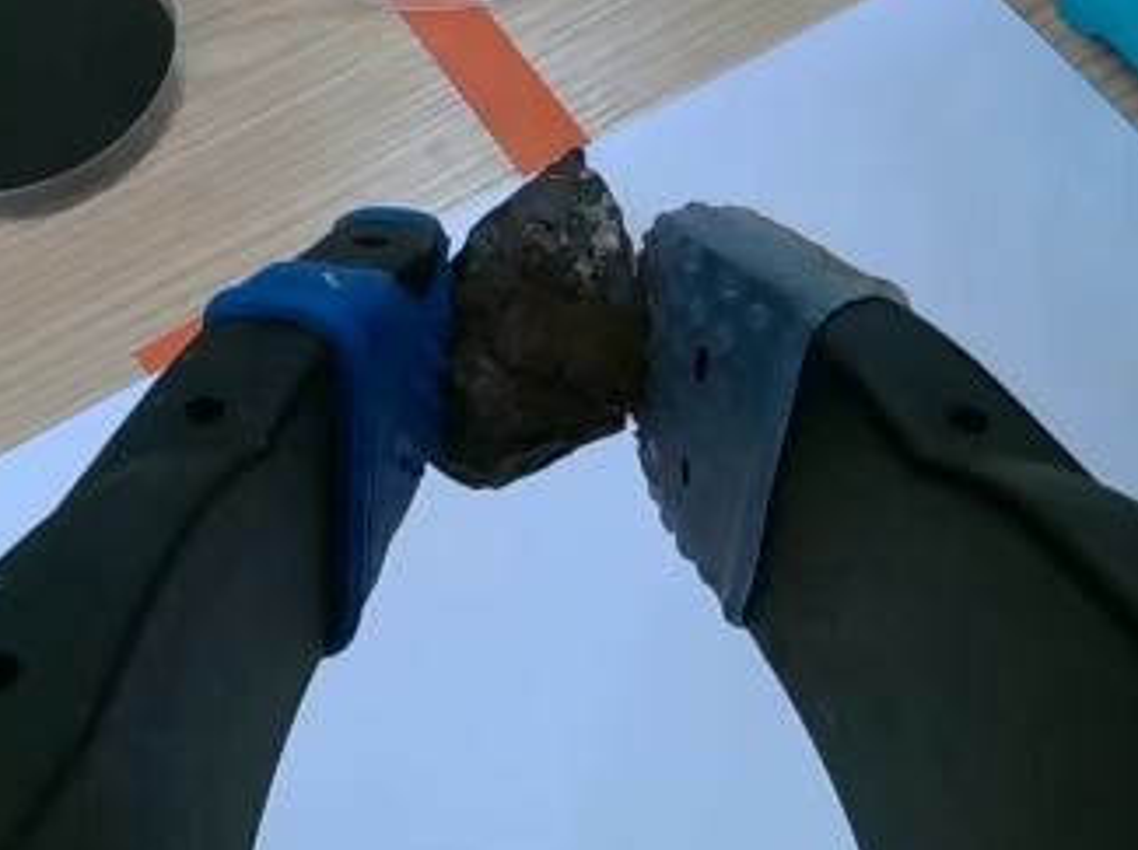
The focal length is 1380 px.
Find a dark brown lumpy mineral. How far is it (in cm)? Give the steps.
Position in the image: (544, 344)
Edges: (453, 313), (641, 327)
Span in pixels = sqrt((641 - 453)^2 + (327 - 313)^2) = 189 px
Real span: about 1.9 cm
Distance from the camera = focal length * real span / span in pixels = 1380 * 1.9 / 189 = 13.9 cm
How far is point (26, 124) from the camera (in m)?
0.338
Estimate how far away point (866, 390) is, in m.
0.101
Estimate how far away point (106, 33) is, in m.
0.351
